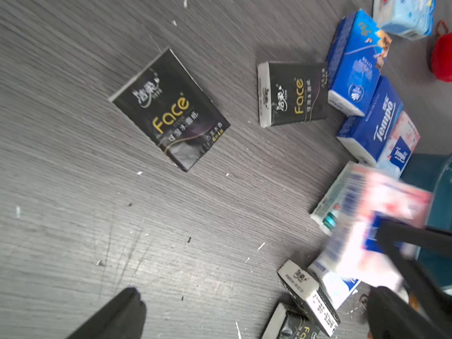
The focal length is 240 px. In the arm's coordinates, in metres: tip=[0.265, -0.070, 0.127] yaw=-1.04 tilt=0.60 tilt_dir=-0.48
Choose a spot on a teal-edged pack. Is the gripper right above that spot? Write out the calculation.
Teal-edged pack: at (332, 197)
Where the gripper would land: (179, 213)
Error right in the picture ≈ 0.155 m
Error up in the picture ≈ -0.006 m, ignoring height (the point only appears above the landing spot because of the viewpoint)
Picture right, in the arm's axes = (cos(yaw), sin(yaw)) = (cos(-1.04), sin(-1.04)) = (0.506, -0.862)
Picture up, in the arm's axes = (-sin(yaw), cos(yaw)) = (0.862, 0.506)
Move = error right * picture right + error up * picture up = 0.155 * (0.506, -0.862) + (-0.006) * (0.862, 0.506) = (0.073, -0.137) m
Target = tip + move = (0.265, -0.070) + (0.073, -0.137) = (0.338, -0.207) m
Distance to move = sqrt(0.073^2 + (-0.137)^2) = 0.155 m
Lined up (within 0.02 m)? 0.155 >= 0.02, so no
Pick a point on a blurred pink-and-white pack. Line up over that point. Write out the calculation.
Blurred pink-and-white pack: at (380, 200)
Where the gripper would land: (179, 213)
Error right in the picture ≈ 0.109 m
Error up in the picture ≈ 0.018 m
Picture right, in the arm's axes = (cos(yaw), sin(yaw)) = (cos(-1.04), sin(-1.04)) = (0.506, -0.862)
Picture up, in the arm's axes = (-sin(yaw), cos(yaw)) = (0.862, 0.506)
Move = error right * picture right + error up * picture up = 0.109 * (0.506, -0.862) + 0.018 * (0.862, 0.506) = (0.071, -0.085) m
Target = tip + move = (0.265, -0.070) + (0.071, -0.085) = (0.336, -0.155) m
Distance to move = sqrt(0.071^2 + (-0.085)^2) = 0.111 m
Already lined up (within 0.02 m)? 0.111 >= 0.02, so no
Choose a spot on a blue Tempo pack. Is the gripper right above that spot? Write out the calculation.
Blue Tempo pack: at (372, 122)
Where the gripper would land: (179, 213)
Error right in the picture ≈ 0.186 m
Error up in the picture ≈ 0.066 m
Picture right, in the arm's axes = (cos(yaw), sin(yaw)) = (cos(-1.04), sin(-1.04)) = (0.506, -0.862)
Picture up, in the arm's axes = (-sin(yaw), cos(yaw)) = (0.862, 0.506)
Move = error right * picture right + error up * picture up = 0.186 * (0.506, -0.862) + 0.066 * (0.862, 0.506) = (0.151, -0.127) m
Target = tip + move = (0.265, -0.070) + (0.151, -0.127) = (0.416, -0.197) m
Distance to move = sqrt(0.151^2 + (-0.127)^2) = 0.197 m
Lined up (within 0.02 m)? 0.197 >= 0.02, so no
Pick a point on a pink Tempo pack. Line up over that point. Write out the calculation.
Pink Tempo pack: at (401, 146)
Where the gripper would land: (179, 213)
Error right in the picture ≈ 0.242 m
Error up in the picture ≈ 0.040 m
Picture right, in the arm's axes = (cos(yaw), sin(yaw)) = (cos(-1.04), sin(-1.04)) = (0.506, -0.862)
Picture up, in the arm's axes = (-sin(yaw), cos(yaw)) = (0.862, 0.506)
Move = error right * picture right + error up * picture up = 0.242 * (0.506, -0.862) + 0.040 * (0.862, 0.506) = (0.157, -0.188) m
Target = tip + move = (0.265, -0.070) + (0.157, -0.188) = (0.422, -0.258) m
Distance to move = sqrt(0.157^2 + (-0.188)^2) = 0.245 m
Already lined up (within 0.02 m)? 0.245 >= 0.02, so no
